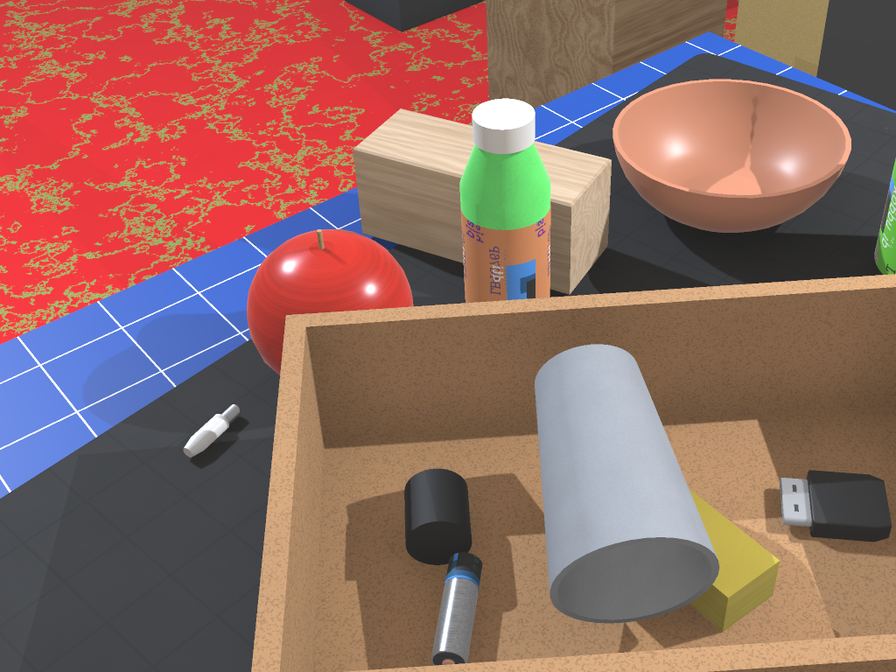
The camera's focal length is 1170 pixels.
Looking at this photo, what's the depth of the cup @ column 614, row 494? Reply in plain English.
In this image, the depth of the cup @ column 614, row 494 is roughly 0.437 metres.
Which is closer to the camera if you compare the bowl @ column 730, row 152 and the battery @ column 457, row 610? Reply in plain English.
Of the bowl @ column 730, row 152 and the battery @ column 457, row 610, the one in front from the camera's view is the battery.
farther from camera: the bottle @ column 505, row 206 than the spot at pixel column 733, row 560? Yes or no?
Yes.
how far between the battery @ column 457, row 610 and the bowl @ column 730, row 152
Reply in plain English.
distance from the battery @ column 457, row 610 to the bowl @ column 730, row 152 is roughly 0.393 metres
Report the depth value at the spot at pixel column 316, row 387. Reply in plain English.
The estimated depth of the spot at pixel column 316, row 387 from the camera is 0.547 metres.
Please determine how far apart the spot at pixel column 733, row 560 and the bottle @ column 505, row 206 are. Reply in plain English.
The segment joining the spot at pixel column 733, row 560 and the bottle @ column 505, row 206 has a length of 0.198 metres.
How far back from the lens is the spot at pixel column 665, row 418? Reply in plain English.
The distance between the lens and the spot at pixel column 665, row 418 is 0.570 metres.
